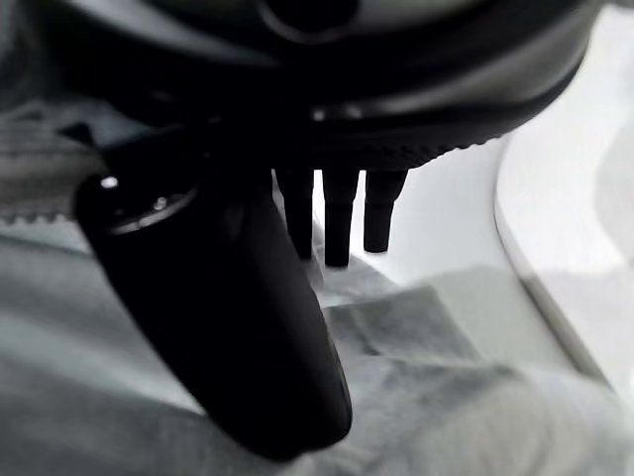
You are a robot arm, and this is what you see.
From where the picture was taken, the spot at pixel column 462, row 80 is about 5.2 centimeters away.
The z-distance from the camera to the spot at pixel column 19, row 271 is 13.1 centimeters.
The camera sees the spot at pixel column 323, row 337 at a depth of 8.8 centimeters.
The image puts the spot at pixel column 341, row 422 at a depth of 10.2 centimeters.
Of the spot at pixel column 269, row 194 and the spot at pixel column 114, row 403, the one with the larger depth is the spot at pixel column 114, row 403.
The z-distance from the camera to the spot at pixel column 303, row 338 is 7.9 centimeters.
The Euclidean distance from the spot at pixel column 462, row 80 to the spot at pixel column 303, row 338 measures 6.6 centimeters.
